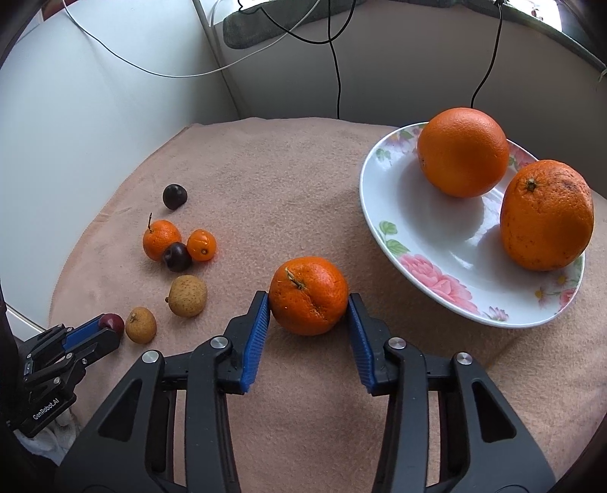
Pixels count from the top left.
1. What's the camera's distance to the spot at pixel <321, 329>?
4.2 in.
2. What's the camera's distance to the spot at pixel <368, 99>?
13.1 in.
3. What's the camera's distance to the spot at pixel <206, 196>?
8.9 in.
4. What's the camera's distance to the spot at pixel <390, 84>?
11.5 in.
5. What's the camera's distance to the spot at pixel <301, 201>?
7.3 in.
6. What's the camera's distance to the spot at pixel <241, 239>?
7.0 in.
